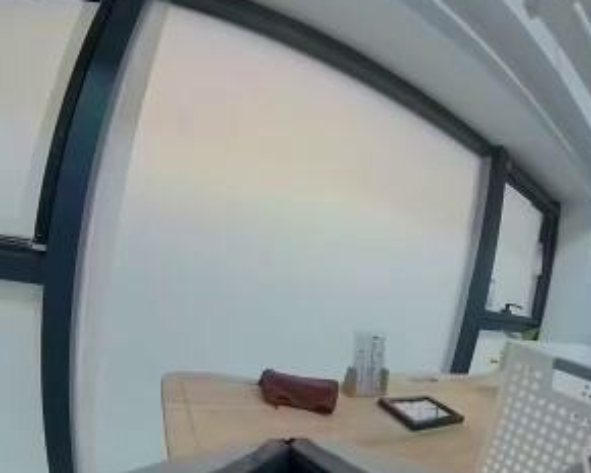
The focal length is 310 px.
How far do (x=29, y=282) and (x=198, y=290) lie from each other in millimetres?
459

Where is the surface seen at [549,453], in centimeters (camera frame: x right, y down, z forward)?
(30.5, 24.0, 24.4)

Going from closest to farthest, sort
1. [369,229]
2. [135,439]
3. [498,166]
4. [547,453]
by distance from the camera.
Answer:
[547,453]
[135,439]
[369,229]
[498,166]

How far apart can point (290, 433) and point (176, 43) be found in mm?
1053

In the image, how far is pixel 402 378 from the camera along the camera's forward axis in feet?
2.52

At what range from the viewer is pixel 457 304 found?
55.23 inches

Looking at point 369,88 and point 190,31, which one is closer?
point 190,31

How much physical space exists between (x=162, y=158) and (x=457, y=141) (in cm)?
127.7

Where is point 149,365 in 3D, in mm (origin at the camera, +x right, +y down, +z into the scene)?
(-435, 371, 801)

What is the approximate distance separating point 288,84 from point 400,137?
19.68 inches

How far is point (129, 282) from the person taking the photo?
79.0 cm

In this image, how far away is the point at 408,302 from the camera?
48.99 inches

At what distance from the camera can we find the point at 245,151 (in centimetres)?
94.2

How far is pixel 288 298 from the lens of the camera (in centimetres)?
99.9

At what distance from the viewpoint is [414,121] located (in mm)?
1257

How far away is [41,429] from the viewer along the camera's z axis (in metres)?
0.62

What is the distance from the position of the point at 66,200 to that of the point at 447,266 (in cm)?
145.6

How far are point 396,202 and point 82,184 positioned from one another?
41.51 inches

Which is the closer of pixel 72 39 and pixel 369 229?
pixel 72 39

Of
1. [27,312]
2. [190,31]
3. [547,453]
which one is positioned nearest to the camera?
[547,453]

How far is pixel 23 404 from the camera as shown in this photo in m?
0.61

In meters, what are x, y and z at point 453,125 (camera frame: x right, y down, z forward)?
(0.690, -0.509, 1.283)

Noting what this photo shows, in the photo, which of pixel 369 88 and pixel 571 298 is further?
pixel 571 298
